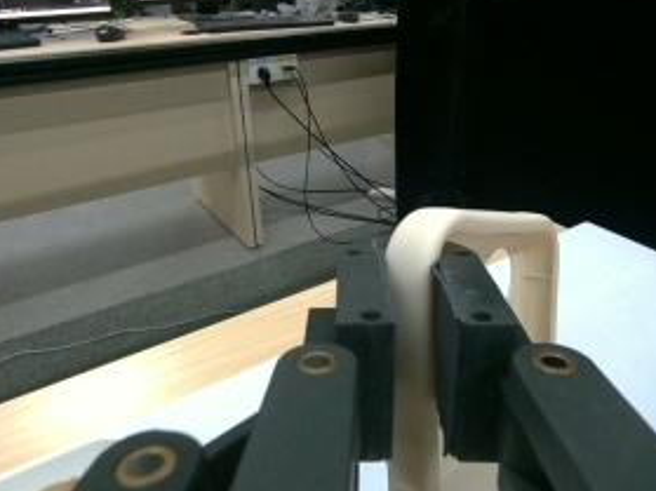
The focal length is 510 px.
**Question:** does pixel [344, 196] sit further than 0.99m away from the lens
A) Yes B) No
**Answer:** A

**Question:** Estimate the camera's range to pixel [405, 175].
A) 1.53m B) 2.75m
**Answer:** A

**Question:** Is pixel [358, 189] farther from the camera than pixel [492, 189]?
A) No B) Yes
**Answer:** B

**Question:** what's the gap in depth from pixel [499, 431] to pixel [438, 59]
A) 0.78m B) 2.18m C) 0.46m D) 1.30m
**Answer:** D

**Question:** Give the depth of pixel [297, 203] relative to the camera.
A) 2.18m B) 1.50m
**Answer:** A

**Question:** What's the length of the vector from pixel [492, 189] to pixel [438, 59]?
A) 0.39m B) 0.57m
**Answer:** A

**Question:** How much distance lies between pixel [358, 189] and pixel [405, 175], point to point?
A) 0.50m B) 0.73m
**Answer:** B

